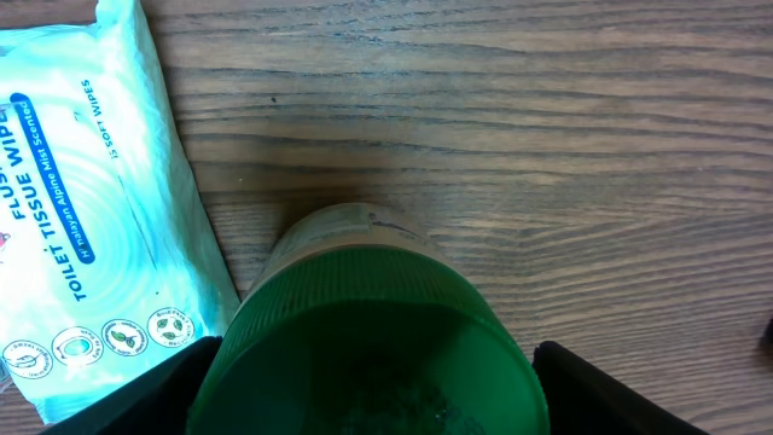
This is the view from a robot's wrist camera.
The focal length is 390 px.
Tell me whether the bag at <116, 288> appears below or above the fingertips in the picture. The bag at <116, 288> appears above the fingertips in the picture.
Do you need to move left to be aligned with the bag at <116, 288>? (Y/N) Y
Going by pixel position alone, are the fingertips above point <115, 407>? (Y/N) Y.
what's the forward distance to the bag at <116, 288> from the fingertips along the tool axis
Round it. 1 inch along the approach axis.
